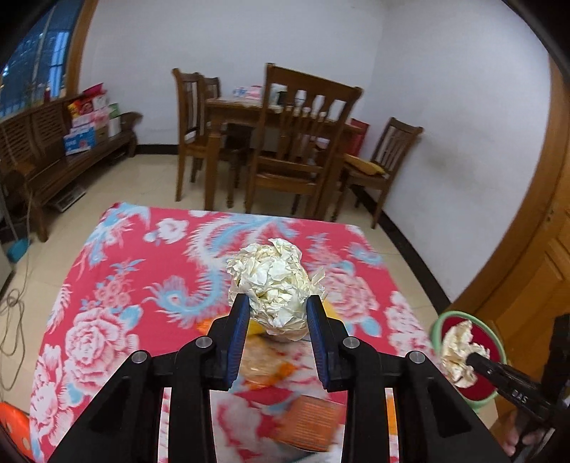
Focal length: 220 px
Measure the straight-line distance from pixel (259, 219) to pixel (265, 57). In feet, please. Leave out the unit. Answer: 7.3
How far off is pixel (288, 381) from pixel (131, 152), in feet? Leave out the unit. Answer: 9.0
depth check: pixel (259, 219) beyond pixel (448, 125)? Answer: nope
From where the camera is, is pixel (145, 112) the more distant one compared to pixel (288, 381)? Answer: yep
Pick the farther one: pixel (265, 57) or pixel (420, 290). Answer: pixel (265, 57)
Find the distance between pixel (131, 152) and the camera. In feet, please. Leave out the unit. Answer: 6.4
